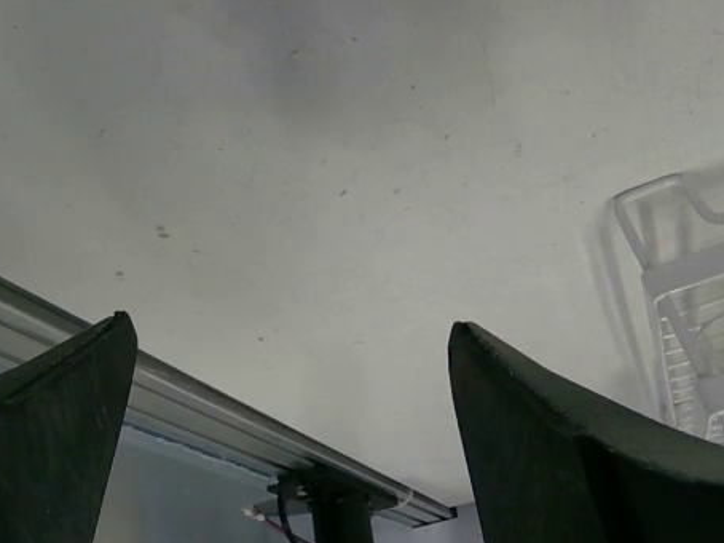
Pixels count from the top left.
Which is nearer in depth, point (x=699, y=227) or the rack at (x=716, y=301)? Answer in a sentence.

Point (x=699, y=227) is closer to the camera.

What depth would a depth sensor at the camera report for point (x=393, y=476)? Report lengths in millimetres. Tell me briefly.

About 694 millimetres from the camera.

I'd like the distance from the camera to point (x=597, y=136). Report lengths in millimetres. Answer in a sentence.

I'd say 272 millimetres.

Which one's further back, point (x=662, y=71) or point (x=550, y=529)? Answer in a sentence.

Point (x=662, y=71) is farther.

